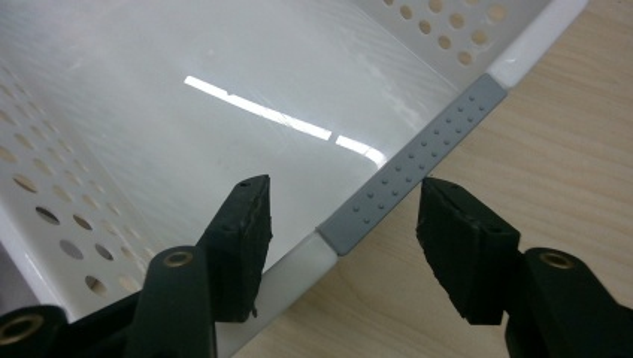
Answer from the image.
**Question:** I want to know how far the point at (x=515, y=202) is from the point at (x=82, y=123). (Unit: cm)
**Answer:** 29.8 cm.

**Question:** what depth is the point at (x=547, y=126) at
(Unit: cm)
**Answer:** 23.6 cm.

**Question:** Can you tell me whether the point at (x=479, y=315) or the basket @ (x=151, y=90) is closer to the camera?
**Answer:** The point at (x=479, y=315).

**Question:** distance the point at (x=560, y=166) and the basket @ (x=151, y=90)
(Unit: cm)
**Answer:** 29.2 cm.

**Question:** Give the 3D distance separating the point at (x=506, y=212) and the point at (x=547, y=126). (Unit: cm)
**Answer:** 7.7 cm.

